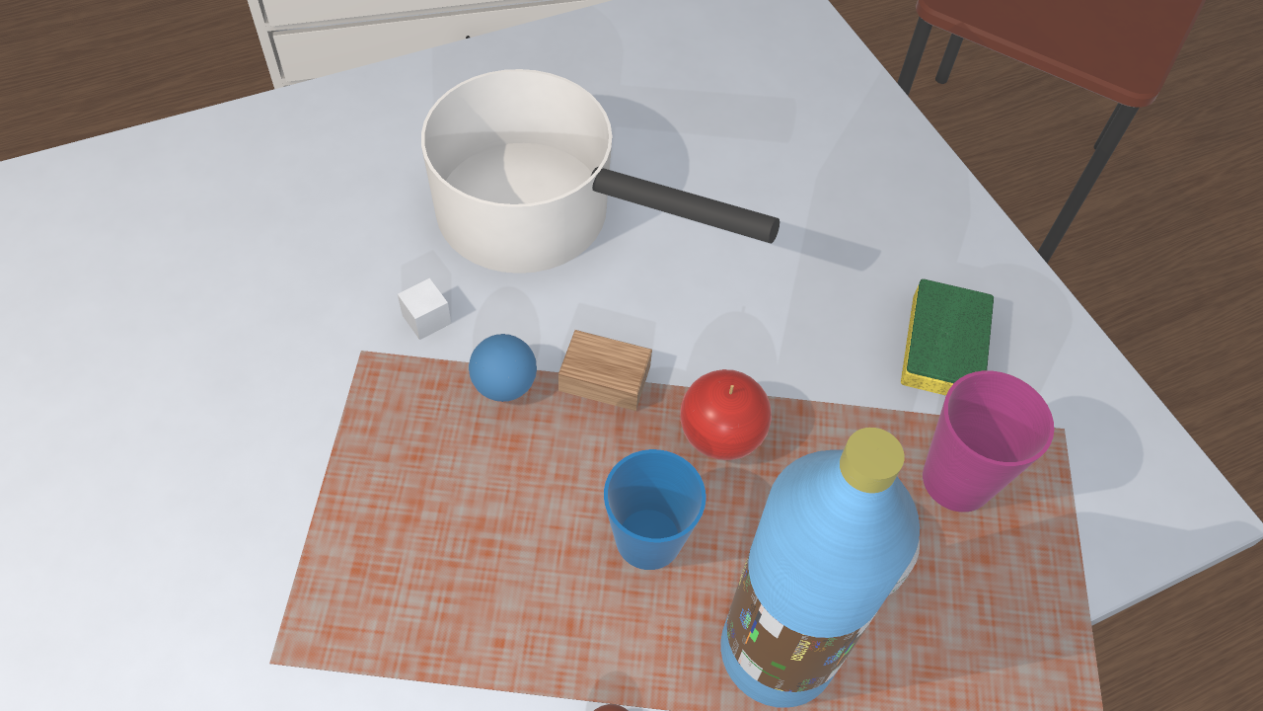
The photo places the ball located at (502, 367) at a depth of 0.873 metres.
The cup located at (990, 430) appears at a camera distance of 0.872 metres.
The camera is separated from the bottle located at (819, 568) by 0.587 metres.
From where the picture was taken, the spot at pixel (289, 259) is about 0.990 metres away.
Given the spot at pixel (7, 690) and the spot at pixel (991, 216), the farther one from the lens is the spot at pixel (991, 216).
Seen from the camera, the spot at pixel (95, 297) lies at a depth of 0.957 metres.
